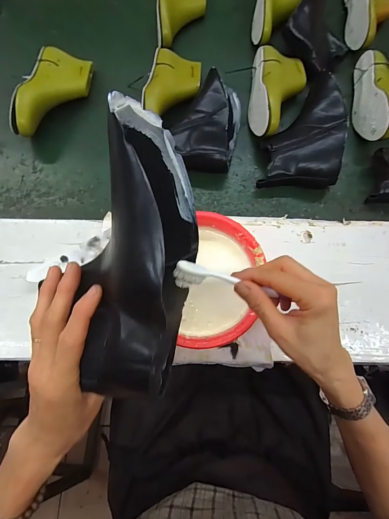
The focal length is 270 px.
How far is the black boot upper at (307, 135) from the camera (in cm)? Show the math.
Endpoints: (323, 71), (301, 187)
True size ≈ 23.6 cm
Apparent size = √((323 - 301)² + (187 - 71)²) = 118 px
Distance from the camera = focal length × true size / apparent size = 270 × 23.6 / 118 = 54.0 cm
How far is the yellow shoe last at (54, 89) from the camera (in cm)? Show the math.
Endpoints: (75, 56), (22, 136)
True size ≈ 19.9 cm
Apparent size = √((75 - 22)² + (136 - 56)²) = 96 px
Distance from the camera = focal length × true size / apparent size = 270 × 19.9 / 96 = 56.0 cm
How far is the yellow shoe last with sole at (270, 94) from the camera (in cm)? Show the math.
Endpoints: (270, 45), (260, 136)
True size ≈ 19.1 cm
Apparent size = √((270 - 260)² + (136 - 45)²) = 92 px
Distance from the camera = focal length × true size / apparent size = 270 × 19.1 / 92 = 56.1 cm
